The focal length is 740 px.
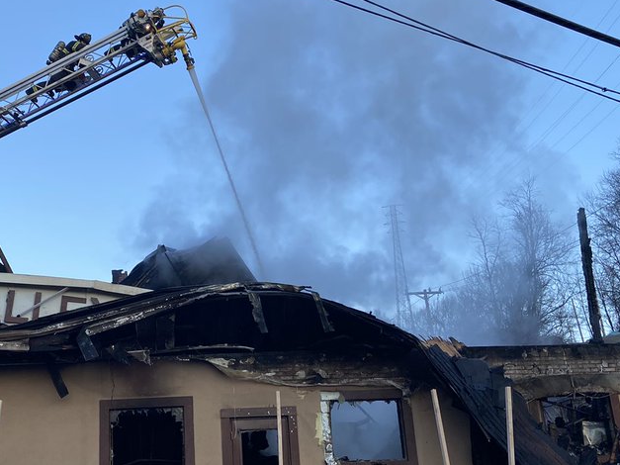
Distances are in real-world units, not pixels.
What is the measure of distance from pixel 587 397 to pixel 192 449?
689 cm

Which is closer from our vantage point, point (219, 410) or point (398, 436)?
point (219, 410)

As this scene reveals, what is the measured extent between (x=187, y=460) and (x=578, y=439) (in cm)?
675

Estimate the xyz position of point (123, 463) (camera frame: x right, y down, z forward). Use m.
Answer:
(-2.63, 3.24, 10.22)

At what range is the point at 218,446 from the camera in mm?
10161

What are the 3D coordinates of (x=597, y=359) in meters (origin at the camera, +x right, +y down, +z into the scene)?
(4.72, 2.10, 13.13)

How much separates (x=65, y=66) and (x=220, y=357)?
9498 millimetres

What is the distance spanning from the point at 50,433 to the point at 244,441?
275cm

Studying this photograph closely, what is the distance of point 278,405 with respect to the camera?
8154 millimetres

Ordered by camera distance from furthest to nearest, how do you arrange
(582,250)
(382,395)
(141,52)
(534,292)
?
(534,292) > (582,250) > (141,52) > (382,395)

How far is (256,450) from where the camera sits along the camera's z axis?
35.8ft

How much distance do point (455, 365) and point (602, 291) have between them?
40.9 meters

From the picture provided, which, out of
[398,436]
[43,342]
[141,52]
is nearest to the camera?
[43,342]

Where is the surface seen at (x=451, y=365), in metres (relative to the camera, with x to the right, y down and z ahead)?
(1.93, 1.85, 10.77)

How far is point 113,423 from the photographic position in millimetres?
10010

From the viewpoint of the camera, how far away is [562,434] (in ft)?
42.5

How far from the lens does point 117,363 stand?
1010 centimetres

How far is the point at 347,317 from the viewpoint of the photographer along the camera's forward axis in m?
10.3

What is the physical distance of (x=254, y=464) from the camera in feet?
35.5

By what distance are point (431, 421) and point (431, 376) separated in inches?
25.4

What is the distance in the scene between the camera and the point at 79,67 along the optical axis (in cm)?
1675

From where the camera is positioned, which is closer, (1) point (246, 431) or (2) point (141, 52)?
(1) point (246, 431)
